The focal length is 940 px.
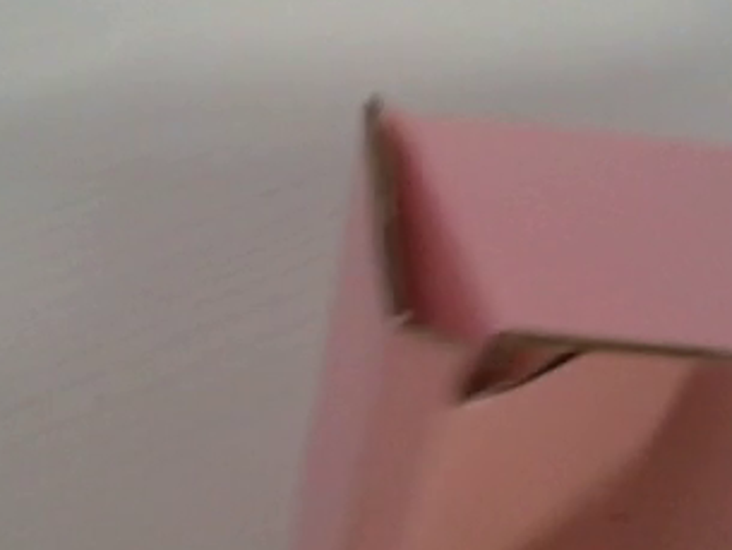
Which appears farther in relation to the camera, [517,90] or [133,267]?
[517,90]

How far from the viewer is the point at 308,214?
16.8 cm

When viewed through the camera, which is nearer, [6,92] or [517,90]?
[6,92]

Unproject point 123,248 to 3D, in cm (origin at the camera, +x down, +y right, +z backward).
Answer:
(-0.4, -4.1, -15.8)

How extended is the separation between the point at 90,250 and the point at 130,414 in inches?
1.13

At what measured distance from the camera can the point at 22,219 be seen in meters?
0.16

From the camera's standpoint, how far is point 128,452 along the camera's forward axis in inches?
5.78

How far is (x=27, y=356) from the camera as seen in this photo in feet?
0.49

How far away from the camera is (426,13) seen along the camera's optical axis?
189 millimetres

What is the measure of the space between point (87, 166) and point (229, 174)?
0.02m

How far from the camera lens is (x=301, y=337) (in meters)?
0.16

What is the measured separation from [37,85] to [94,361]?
5.1cm

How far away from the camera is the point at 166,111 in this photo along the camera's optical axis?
0.555 feet

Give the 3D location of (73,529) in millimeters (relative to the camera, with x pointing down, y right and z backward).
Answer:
(39, -45, -141)

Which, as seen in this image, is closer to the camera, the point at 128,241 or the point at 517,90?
the point at 128,241

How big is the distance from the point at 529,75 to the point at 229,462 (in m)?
0.10

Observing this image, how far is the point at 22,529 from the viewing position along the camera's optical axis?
5.48 inches
